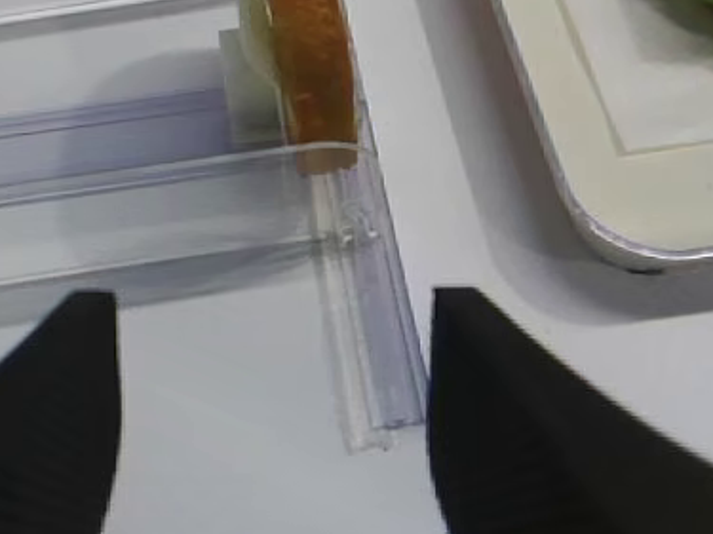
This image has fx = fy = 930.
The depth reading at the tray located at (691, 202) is thirty-one centimetres.
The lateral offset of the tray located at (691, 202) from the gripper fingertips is fourteen centimetres right.
